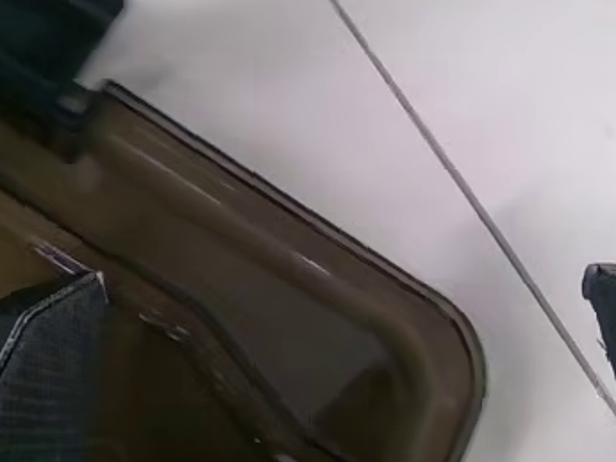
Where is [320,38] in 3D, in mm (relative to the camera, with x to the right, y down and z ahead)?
(3, -42, 153)

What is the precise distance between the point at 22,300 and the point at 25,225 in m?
0.041

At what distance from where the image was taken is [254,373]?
12.0 cm

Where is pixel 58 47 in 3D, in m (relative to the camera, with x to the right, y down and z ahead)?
(-0.046, -0.034, 0.126)

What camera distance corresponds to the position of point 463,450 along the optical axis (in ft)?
0.417

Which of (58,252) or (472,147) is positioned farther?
(472,147)

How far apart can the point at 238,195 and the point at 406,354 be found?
0.042m

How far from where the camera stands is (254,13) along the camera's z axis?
5.84 inches

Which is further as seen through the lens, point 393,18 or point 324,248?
point 393,18

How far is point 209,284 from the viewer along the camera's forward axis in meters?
0.122

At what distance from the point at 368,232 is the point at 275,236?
0.80 inches

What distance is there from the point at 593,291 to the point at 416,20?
0.085 m

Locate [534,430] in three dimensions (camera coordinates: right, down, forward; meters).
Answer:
(0.042, 0.037, 0.133)

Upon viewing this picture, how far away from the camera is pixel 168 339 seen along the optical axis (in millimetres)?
118

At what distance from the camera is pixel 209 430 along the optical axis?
114 mm

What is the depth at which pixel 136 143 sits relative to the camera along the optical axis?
12.4 cm

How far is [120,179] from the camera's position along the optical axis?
4.82 inches

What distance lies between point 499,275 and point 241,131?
0.060 m

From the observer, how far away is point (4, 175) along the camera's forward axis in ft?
0.384

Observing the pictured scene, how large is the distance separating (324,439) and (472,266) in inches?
1.91

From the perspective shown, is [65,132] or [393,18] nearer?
[65,132]
